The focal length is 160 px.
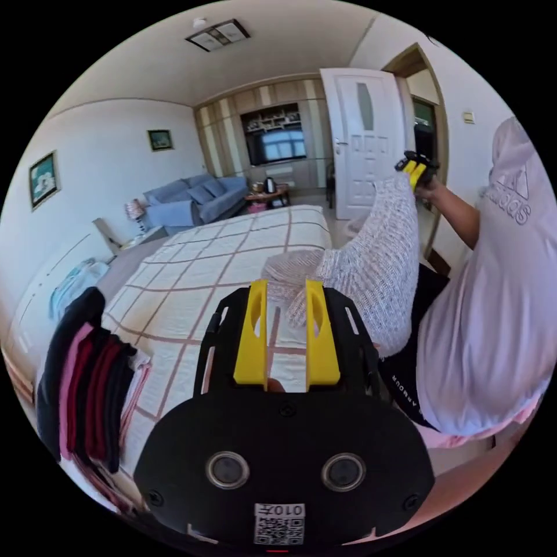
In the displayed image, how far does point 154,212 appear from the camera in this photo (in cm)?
173.0

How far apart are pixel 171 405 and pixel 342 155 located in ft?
8.121

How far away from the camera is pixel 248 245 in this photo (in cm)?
61.9

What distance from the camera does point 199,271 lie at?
0.560 meters

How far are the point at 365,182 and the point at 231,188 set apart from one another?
271.8 cm

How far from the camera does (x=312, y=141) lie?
265.8 cm

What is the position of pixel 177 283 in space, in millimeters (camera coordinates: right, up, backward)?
(-377, 4, -533)

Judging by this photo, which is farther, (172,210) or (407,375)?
(172,210)

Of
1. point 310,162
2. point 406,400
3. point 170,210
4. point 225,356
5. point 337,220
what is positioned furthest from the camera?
point 310,162

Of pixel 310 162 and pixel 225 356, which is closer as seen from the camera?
pixel 225 356

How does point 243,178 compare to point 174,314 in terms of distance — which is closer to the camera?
point 174,314

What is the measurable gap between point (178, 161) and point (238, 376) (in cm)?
389.6

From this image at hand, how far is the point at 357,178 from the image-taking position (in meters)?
1.717

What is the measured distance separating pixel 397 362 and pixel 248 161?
4.269 meters

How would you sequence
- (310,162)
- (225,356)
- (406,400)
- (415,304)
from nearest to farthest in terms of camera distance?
(225,356)
(406,400)
(415,304)
(310,162)

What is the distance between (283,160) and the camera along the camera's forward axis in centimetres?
306.7

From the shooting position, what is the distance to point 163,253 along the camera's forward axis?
2.673 ft

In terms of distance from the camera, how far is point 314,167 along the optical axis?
303.9cm

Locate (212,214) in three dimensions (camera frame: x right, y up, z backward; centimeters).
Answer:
(-96.9, 100.3, -210.1)

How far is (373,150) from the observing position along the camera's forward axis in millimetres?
1396

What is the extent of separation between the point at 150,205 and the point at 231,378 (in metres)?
2.841

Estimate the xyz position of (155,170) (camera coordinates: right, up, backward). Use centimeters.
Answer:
(-210.1, 191.4, -185.1)

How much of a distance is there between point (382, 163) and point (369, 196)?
49.5 centimetres
